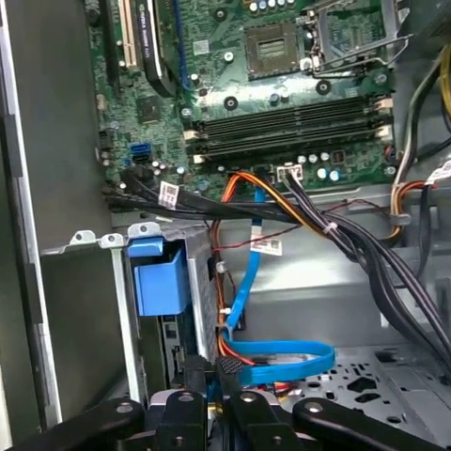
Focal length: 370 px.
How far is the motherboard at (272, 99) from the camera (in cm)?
30.3
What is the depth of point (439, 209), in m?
0.230
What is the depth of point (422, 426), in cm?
21.1
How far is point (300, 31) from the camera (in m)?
0.301
